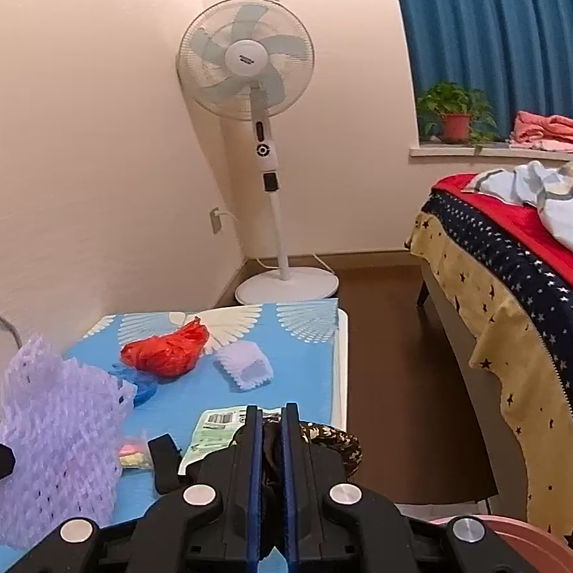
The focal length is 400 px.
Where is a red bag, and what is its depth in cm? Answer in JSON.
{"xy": [171, 354], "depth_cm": 51.1}
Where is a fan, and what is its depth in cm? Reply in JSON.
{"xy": [246, 54], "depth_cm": 99.8}
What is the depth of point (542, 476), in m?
0.327
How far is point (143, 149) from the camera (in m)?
0.897
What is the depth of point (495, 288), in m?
0.521
